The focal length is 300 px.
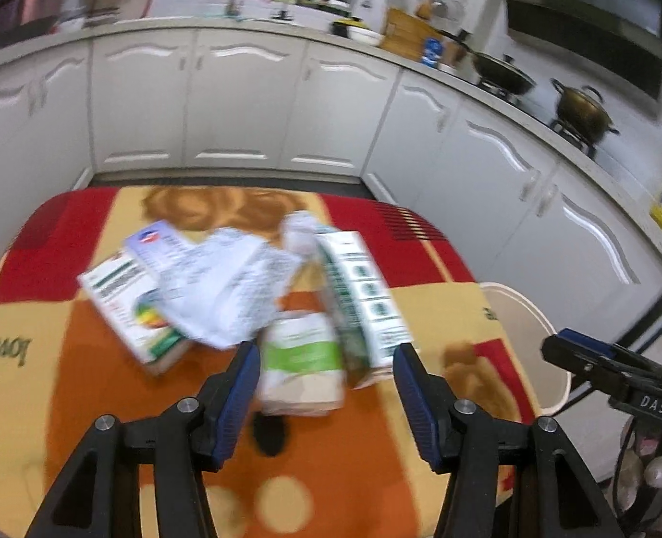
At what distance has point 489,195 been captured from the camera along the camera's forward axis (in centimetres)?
82.8

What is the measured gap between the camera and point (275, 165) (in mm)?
1355

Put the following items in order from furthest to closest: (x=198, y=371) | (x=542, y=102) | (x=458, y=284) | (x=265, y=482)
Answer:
1. (x=542, y=102)
2. (x=458, y=284)
3. (x=198, y=371)
4. (x=265, y=482)

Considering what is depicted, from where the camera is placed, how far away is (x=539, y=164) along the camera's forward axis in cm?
64.2

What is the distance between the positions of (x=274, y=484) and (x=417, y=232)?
343 millimetres

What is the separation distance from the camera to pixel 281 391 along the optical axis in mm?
168

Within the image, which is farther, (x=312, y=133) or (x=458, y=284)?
(x=312, y=133)

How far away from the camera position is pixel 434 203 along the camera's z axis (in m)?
1.072

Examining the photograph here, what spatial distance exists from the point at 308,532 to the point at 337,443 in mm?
67

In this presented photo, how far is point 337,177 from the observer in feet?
4.986

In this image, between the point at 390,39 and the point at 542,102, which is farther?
the point at 390,39

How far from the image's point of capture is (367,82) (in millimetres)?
1160

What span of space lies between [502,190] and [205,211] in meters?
0.836

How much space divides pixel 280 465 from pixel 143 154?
1.376 metres

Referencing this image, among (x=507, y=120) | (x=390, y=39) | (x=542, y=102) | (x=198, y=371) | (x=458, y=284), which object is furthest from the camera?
(x=390, y=39)

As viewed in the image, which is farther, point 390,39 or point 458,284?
point 390,39

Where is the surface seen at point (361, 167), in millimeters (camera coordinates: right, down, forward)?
(167, -544, 1516)

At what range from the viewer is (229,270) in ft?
0.641

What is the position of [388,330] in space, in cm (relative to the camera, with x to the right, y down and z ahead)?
(3.9, 4.1, 19.4)

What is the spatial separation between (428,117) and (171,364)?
1.206m

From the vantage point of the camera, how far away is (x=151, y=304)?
172mm

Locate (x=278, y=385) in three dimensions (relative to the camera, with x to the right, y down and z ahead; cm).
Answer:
(-3.2, 7.2, 17.0)

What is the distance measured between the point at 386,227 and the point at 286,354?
24.0 centimetres
